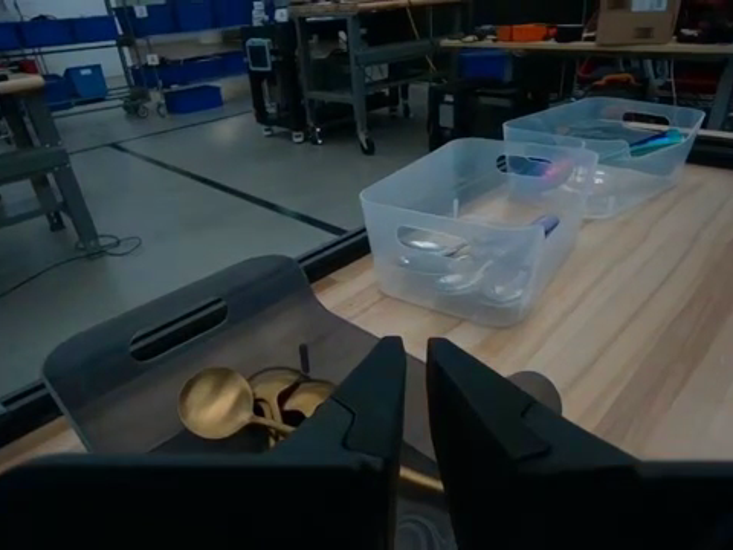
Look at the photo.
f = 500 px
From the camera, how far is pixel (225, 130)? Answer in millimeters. 4678 mm or so.
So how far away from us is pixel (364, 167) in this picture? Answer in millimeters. About 3467 mm from the camera.
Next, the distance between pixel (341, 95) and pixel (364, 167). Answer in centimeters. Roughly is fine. It comes to 65 cm.
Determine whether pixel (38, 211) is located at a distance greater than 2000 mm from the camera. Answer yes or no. yes
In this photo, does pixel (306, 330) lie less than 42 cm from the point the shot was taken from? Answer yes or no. yes
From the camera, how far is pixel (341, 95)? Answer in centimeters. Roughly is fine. About 369 cm from the camera.
